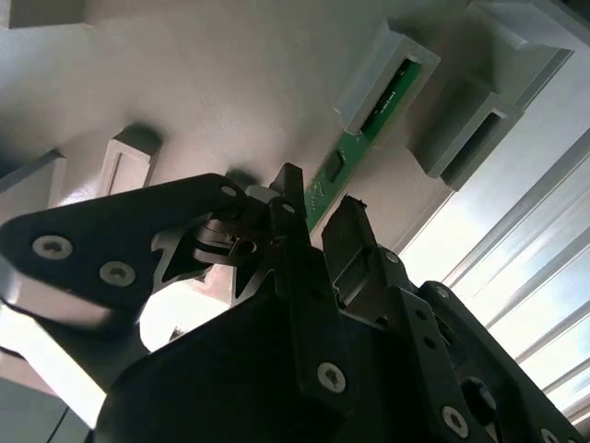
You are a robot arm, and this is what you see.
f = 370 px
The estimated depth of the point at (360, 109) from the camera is 127 millimetres.
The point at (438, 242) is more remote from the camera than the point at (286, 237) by 86 millimetres.
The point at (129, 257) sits 76 millimetres from the camera.
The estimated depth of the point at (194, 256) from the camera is 104 millimetres.
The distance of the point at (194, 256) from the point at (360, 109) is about 75 millimetres.
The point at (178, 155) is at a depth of 160 millimetres.
